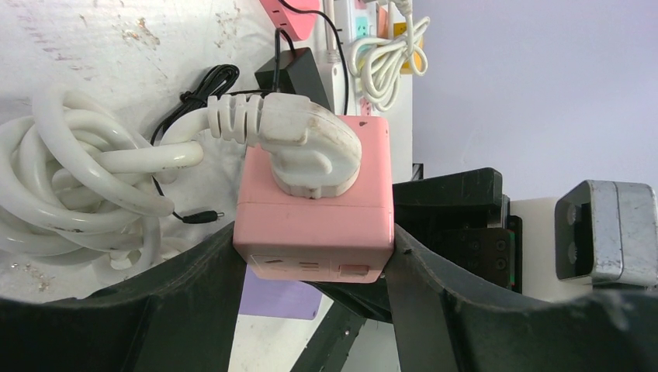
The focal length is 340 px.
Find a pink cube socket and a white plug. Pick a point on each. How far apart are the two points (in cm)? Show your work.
Pink cube socket: pixel (305, 239), depth ≈ 11.8 cm
White plug: pixel (311, 142), depth ≈ 10.6 cm
Offset across the image ≈ 3.2 cm
Depth offset = 11.8 − 10.6 = 1.2 cm
Total distance = √(offset across the image² + depth offset²) = √(3.2² + 1.2²) = 3.4 cm
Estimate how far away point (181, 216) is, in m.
0.219
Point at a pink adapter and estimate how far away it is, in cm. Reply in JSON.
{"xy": [296, 22], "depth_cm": 28.0}
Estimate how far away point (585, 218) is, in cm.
14.3
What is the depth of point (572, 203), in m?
0.156
